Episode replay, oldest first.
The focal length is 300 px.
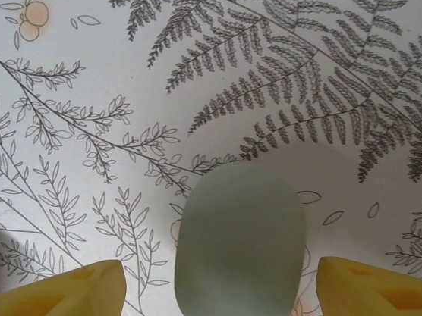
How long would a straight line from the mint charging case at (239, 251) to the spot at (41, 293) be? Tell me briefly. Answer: Approximately 2.1 inches.
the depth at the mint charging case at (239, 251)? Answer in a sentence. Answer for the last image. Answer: Its depth is about 3.5 inches.
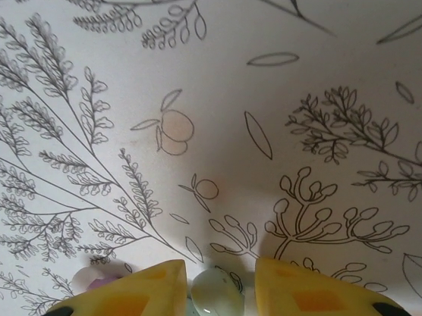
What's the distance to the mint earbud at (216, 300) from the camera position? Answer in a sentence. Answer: I'd say 3.6 inches.
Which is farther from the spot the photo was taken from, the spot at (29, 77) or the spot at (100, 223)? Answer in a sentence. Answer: That would be the spot at (100, 223).
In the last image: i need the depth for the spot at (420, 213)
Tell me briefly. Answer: Around 2.8 inches.
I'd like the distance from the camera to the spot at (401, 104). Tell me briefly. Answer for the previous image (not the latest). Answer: 4.2 inches, roughly.
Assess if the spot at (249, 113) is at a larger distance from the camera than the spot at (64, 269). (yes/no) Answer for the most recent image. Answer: No
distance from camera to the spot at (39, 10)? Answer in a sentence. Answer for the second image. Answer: That's 2.9 inches.
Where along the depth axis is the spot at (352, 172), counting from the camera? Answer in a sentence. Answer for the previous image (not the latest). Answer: The spot at (352, 172) sits about 4.4 inches away.
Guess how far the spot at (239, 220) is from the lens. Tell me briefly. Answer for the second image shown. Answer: Approximately 3.5 inches.
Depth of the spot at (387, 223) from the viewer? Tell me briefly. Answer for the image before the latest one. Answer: About 4.4 inches.
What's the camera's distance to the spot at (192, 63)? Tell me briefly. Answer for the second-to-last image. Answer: 4.5 inches from the camera.
